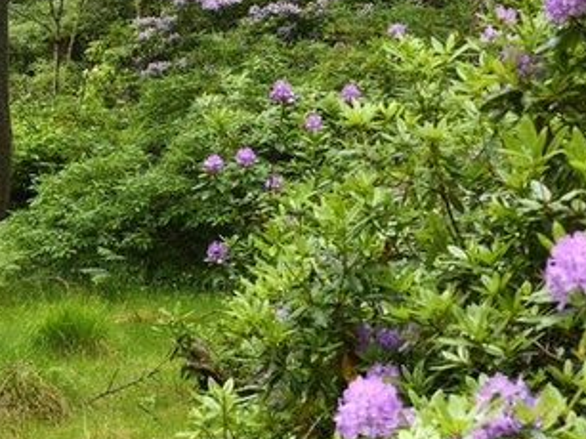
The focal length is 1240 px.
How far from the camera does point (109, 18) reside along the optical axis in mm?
18452

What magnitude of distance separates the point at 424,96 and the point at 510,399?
1.44 metres

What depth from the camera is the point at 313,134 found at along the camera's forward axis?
187 inches

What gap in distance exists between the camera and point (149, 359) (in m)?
5.84

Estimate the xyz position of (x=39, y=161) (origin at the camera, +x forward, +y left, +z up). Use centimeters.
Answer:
(1330, 277, 64)

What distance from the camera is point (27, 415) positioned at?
4.83 m

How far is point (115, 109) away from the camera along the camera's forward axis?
11424 millimetres

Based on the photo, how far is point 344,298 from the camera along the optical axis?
297cm

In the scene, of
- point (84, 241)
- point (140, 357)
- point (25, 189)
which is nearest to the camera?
point (140, 357)

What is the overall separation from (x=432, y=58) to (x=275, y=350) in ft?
2.84

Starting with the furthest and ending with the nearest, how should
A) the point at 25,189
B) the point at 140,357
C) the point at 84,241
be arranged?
1. the point at 25,189
2. the point at 84,241
3. the point at 140,357

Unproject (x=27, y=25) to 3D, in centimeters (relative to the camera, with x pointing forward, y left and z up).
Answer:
(2166, 471, 347)

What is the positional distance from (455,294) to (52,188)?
6313 millimetres

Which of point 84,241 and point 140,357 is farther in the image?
point 84,241

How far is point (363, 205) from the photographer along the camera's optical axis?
10.1 feet

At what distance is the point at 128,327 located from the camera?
21.5ft

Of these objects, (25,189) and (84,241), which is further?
(25,189)

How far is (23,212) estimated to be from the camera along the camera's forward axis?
9.09 m

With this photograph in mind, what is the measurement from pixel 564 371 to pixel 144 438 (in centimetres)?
260

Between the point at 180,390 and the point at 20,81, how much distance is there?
1378cm

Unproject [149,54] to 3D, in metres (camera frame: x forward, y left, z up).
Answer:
(12.18, 1.41, 1.63)

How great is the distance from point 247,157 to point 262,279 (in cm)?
260

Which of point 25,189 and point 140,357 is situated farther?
point 25,189
